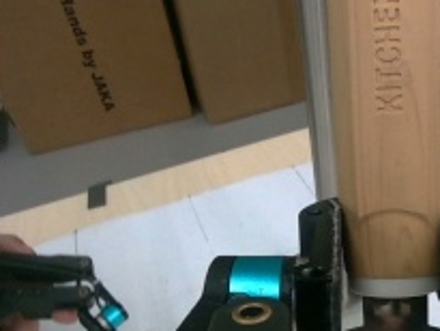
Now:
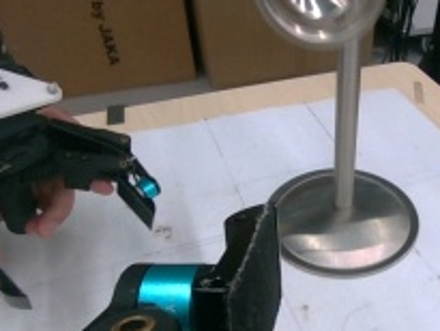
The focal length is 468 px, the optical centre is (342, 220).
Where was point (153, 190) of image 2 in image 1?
[119, 317]
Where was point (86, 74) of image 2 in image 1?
[83, 122]
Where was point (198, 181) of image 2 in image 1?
[182, 275]
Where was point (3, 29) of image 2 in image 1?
out of view
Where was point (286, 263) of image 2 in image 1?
out of view
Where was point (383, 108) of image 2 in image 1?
hidden
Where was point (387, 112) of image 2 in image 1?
hidden
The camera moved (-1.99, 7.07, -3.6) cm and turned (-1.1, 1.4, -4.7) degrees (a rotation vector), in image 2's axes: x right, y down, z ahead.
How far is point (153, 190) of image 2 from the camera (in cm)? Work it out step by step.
Same point in image 1: (119, 317)
Lens distortion: small
With the camera's turn undone = (119, 317) rotated by (1.1, -1.4, 4.7) degrees = (99, 290)
Shift in y = 290 - 190 = 100 px
Pixels from centre = 290 - 220 = 70 px
Depth = (focal length × move down - pixels from centre × move ahead) / shift = (468 × 7.07 - 70 × (-3.6)) / 100 = (3308.76 - (-252)) / 100 = 3560.76 / 100 = 35.6 cm
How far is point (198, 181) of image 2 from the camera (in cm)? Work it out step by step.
Same point in image 1: (182, 275)
Lens distortion: small
With the camera's turn undone = (182, 275) rotated by (1.1, -1.4, 4.7) degrees = (166, 253)
Shift in y = 253 - 181 = 72 px
Pixels from centre = 253 - 220 = 33 px
Depth = (focal length × move down - pixels from centre × move ahead) / shift = (468 × 7.07 - 33 × (-3.6)) / 72 = (3308.76 - (-118.8)) / 72 = 3427.56 / 72 = 47.6 cm
